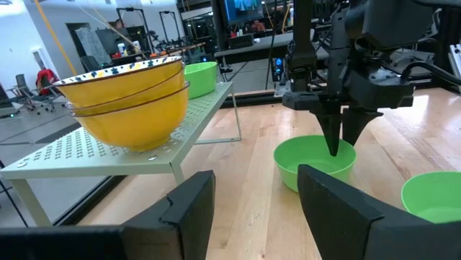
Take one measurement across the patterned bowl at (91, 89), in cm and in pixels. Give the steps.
True size ≈ 10.0 cm
Edge pixels: (64, 95), (181, 68)
Size in pixels = √((181 − 64)² + (95 − 68)²) = 120 px
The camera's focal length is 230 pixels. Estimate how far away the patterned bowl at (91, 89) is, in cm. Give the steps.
Depth = focal length × true size / size in pixels = 230 × 10.0 / 120 = 19.2 cm
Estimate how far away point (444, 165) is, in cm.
34.0
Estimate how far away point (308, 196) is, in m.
0.092
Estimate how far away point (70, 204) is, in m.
0.410
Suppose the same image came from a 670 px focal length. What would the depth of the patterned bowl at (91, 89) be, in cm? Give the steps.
Depth = focal length × true size / size in pixels = 670 × 10.0 / 120 = 55.8 cm
